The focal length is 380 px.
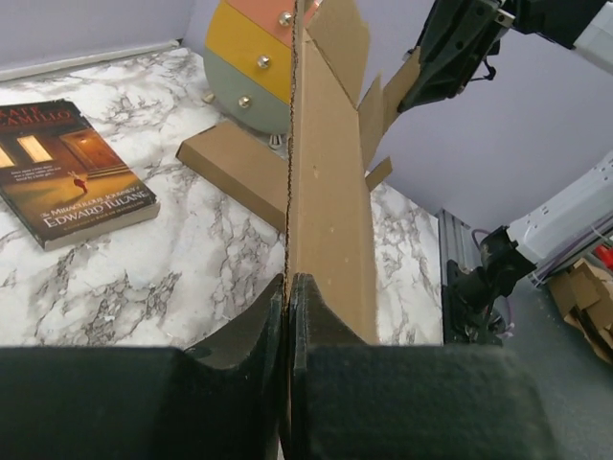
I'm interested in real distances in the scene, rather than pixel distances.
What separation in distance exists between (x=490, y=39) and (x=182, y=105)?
498mm

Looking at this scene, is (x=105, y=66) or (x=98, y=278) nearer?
(x=98, y=278)

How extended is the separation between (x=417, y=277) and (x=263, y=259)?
0.310 m

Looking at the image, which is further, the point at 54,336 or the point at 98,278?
the point at 98,278

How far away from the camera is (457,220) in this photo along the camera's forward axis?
946 mm

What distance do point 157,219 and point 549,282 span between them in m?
0.941

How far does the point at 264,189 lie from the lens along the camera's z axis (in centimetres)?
55.6

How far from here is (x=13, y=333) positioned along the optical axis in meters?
0.298

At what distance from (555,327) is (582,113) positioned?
1.497ft

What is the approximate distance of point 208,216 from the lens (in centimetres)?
50.4

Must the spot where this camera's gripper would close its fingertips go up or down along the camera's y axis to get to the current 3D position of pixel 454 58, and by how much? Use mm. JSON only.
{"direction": "up", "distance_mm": 199}

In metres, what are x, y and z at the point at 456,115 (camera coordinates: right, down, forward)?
(0.322, -0.263, 0.823)

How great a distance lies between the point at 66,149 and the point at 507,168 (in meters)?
0.850

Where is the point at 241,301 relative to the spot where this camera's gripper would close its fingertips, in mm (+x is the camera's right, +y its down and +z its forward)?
(-72, 59, 288)

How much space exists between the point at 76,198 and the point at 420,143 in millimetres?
719

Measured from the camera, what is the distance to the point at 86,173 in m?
0.421

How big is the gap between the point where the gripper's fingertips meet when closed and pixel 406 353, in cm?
11.7

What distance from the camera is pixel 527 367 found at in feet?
2.145

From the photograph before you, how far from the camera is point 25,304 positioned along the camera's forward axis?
12.44 inches

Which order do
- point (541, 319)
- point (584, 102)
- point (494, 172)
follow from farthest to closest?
point (494, 172)
point (541, 319)
point (584, 102)

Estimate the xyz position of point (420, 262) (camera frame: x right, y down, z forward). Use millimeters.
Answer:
(210, 52, 717)

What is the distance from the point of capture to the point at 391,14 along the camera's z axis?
0.758 metres

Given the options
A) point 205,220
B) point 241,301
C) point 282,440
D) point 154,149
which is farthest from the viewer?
point 154,149

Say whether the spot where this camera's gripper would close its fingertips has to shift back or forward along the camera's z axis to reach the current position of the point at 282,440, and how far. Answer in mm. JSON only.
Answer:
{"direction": "back", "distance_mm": 55}

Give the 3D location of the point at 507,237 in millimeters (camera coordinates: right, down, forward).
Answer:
(328, 4, 622)

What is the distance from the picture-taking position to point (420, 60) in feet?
1.234

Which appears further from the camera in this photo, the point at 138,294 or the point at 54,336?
the point at 138,294
